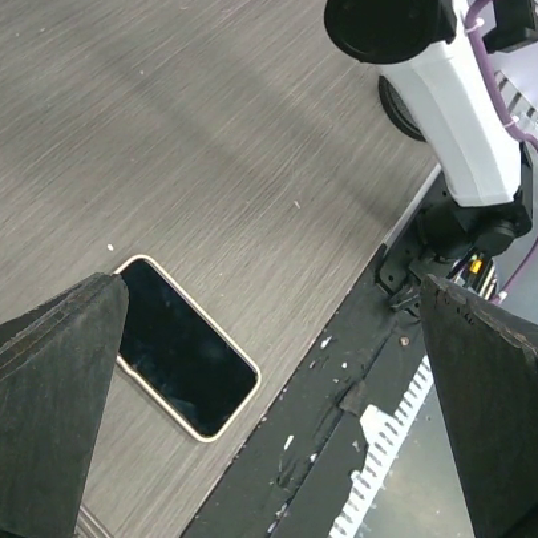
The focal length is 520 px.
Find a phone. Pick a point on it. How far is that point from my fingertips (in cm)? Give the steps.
Where the fingertips would meet: at (271, 286), depth ≈ 14.9 cm
Phone: at (177, 352), depth ≈ 41.4 cm
Ahead = object depth - fingertip depth = 41.4 - 14.9 = 26.5 cm
Right of the fingertips ≈ -8.1 cm
Down from the fingertips ≈ 8.6 cm
Distance = √(ahead² + right² + down²) = √(26.5² + (-8.1)² + 8.6²) = 29.0 cm
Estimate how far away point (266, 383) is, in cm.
44.9
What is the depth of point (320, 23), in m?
0.615
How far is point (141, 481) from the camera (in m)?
0.383
